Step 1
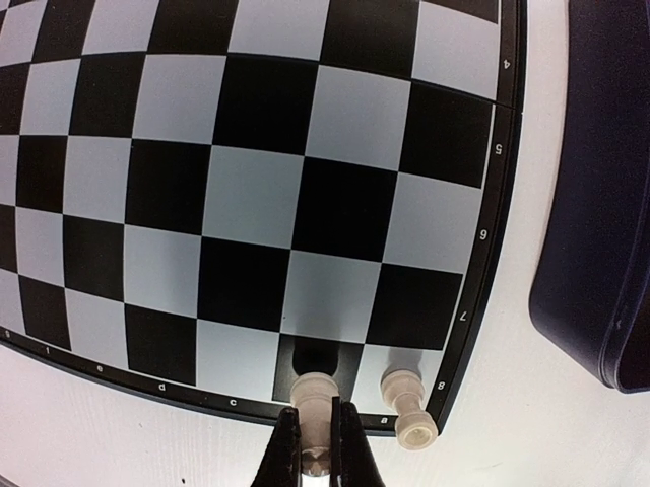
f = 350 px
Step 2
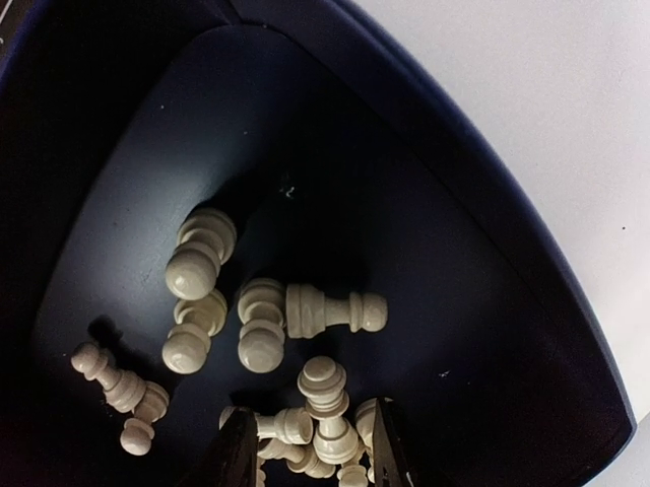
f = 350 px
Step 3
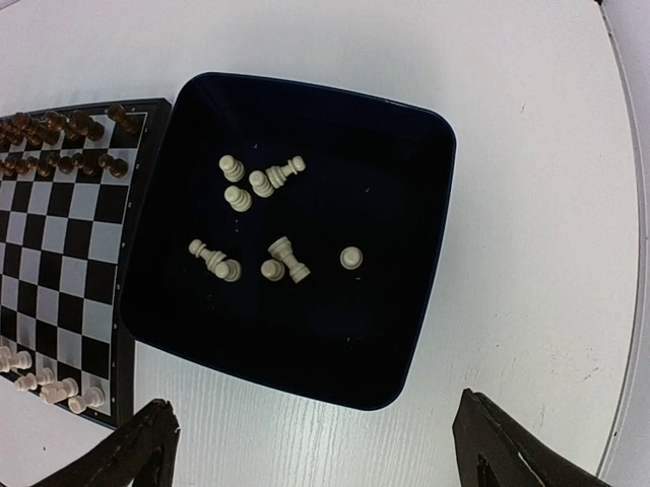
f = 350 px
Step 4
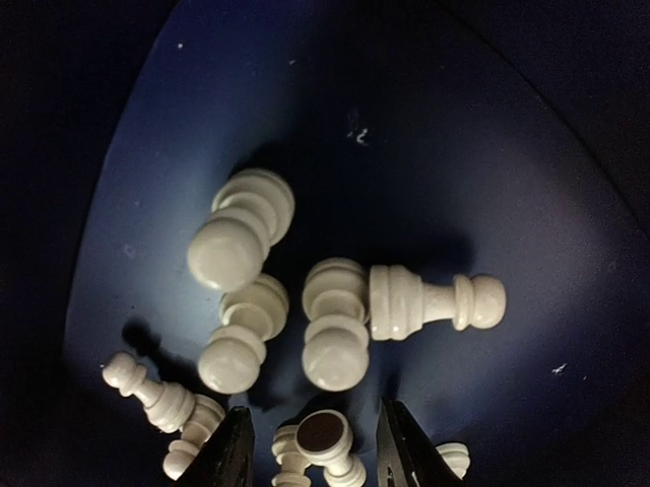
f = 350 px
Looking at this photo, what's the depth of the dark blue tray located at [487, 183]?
About 6.6 cm
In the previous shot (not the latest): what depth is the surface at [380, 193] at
About 24.9 cm
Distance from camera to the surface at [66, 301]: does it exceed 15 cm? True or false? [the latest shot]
False
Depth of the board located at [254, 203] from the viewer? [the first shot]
About 11.5 cm
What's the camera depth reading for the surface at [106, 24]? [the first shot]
About 10.0 cm
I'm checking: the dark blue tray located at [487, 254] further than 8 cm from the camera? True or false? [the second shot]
True
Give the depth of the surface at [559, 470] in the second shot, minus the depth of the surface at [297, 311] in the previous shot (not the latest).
-15.3 cm
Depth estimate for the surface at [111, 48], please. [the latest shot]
About 5.0 cm
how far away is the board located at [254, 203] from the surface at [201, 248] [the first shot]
About 2.5 cm
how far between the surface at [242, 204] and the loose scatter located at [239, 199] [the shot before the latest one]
About 0.8 cm
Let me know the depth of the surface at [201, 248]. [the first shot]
About 11.8 cm
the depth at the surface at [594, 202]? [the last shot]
About 6.4 cm
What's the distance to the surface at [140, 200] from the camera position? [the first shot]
About 11.4 cm
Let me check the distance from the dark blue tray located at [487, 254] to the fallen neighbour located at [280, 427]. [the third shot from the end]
About 9.0 cm
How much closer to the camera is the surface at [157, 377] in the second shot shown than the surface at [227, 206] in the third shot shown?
14.1 cm
